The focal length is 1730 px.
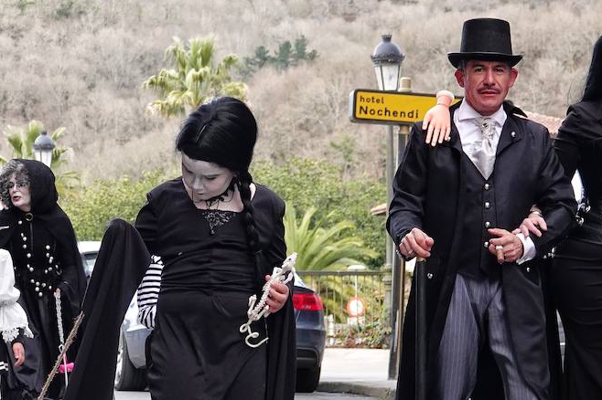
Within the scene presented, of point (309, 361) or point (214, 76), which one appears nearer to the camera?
point (309, 361)

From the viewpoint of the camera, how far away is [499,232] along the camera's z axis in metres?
7.60

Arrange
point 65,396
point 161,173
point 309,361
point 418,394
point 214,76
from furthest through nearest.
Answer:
point 161,173 > point 214,76 > point 309,361 > point 418,394 > point 65,396

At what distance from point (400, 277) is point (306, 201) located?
21.4 metres

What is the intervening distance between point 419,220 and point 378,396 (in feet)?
38.9

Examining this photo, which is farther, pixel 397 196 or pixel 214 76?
pixel 214 76

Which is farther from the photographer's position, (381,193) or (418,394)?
(381,193)

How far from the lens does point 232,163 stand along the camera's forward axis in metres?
6.20

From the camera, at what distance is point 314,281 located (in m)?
29.9

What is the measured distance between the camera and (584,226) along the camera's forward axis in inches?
325

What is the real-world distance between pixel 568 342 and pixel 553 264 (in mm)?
380

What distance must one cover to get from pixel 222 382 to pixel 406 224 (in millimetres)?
1884

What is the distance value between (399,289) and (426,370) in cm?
1284

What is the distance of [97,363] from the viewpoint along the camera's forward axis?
6.16m

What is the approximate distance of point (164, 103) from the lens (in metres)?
55.5

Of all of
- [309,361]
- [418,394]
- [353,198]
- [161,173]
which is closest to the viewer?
[418,394]

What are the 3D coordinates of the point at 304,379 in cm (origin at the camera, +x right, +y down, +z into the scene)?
(4, 209, 2012)

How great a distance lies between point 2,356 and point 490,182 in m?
3.68

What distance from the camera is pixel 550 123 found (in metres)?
12.4

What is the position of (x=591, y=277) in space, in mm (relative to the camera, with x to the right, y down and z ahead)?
(1348, 362, 8160)

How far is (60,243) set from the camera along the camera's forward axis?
11601 millimetres

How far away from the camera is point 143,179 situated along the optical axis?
200 ft

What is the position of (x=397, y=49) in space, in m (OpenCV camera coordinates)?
(1.13, -1.76, 20.55)
